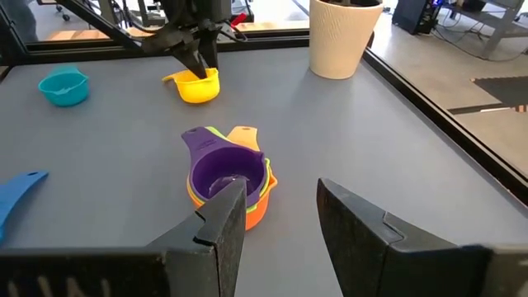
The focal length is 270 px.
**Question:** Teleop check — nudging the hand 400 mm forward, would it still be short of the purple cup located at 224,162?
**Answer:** no

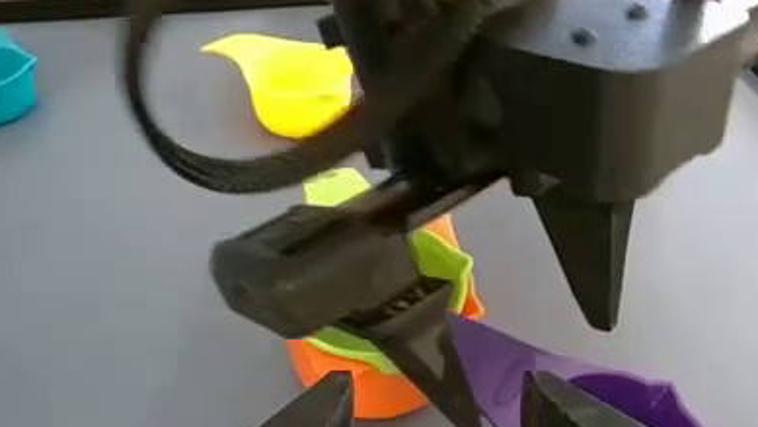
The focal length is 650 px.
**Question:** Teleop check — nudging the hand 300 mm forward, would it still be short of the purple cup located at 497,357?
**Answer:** no

